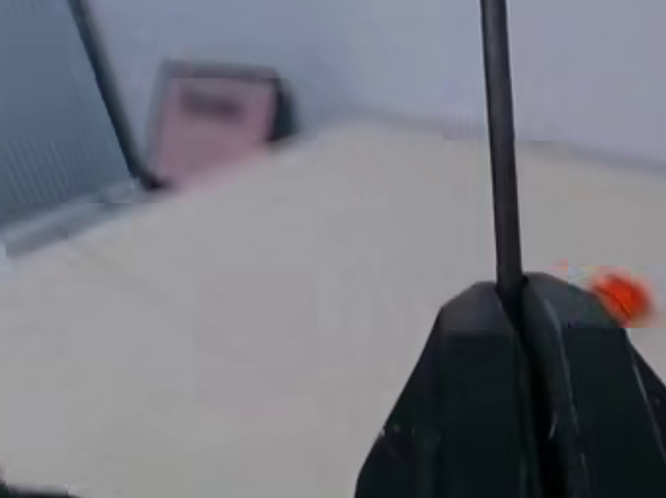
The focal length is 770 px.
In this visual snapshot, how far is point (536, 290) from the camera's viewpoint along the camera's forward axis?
0.087 metres

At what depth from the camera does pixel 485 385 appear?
69 millimetres

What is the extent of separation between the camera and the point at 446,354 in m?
0.073

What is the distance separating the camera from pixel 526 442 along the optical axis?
0.064m

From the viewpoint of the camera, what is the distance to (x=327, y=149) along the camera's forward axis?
852 millimetres

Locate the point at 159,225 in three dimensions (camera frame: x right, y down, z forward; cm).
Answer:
(-17.3, -2.4, 80.8)

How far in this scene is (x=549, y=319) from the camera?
7.9cm

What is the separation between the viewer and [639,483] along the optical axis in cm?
5.9

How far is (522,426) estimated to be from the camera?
65 mm

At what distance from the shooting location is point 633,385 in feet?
0.225
